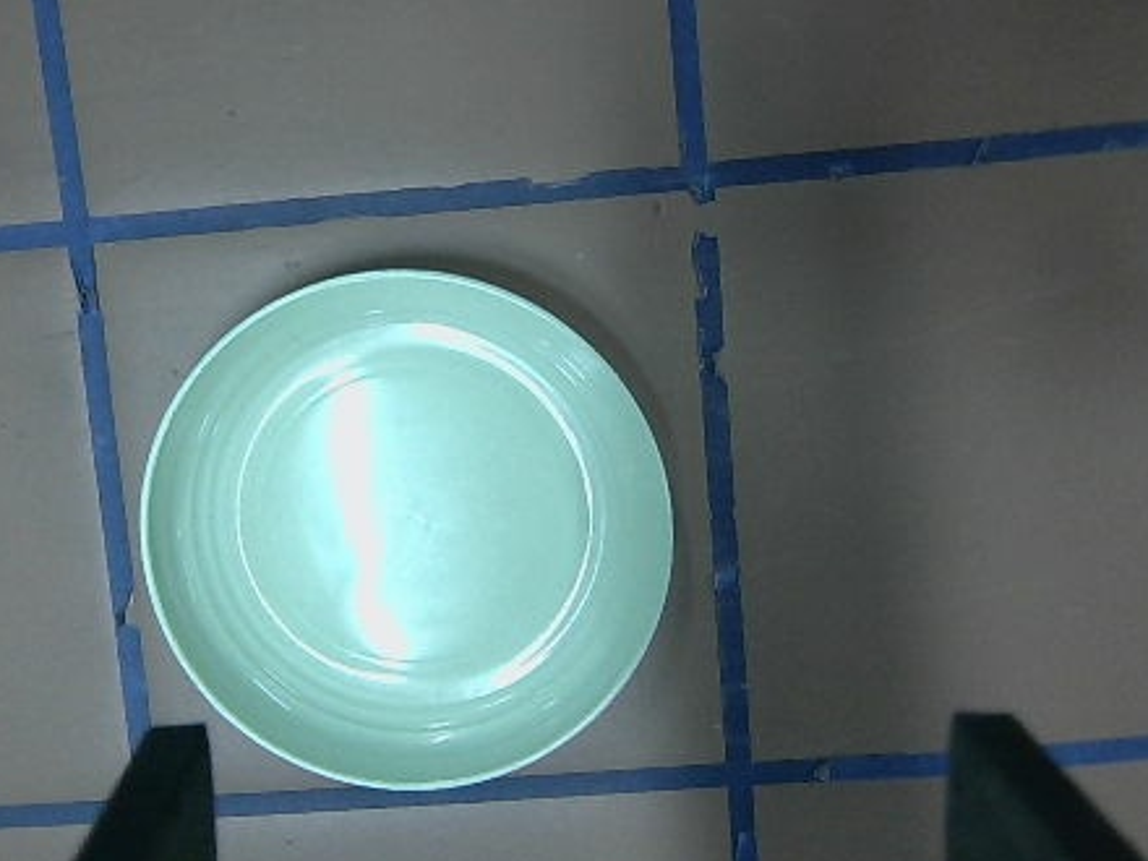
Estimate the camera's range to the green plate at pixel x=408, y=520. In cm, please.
47.9 cm
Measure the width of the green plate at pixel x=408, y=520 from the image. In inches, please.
8.0 in
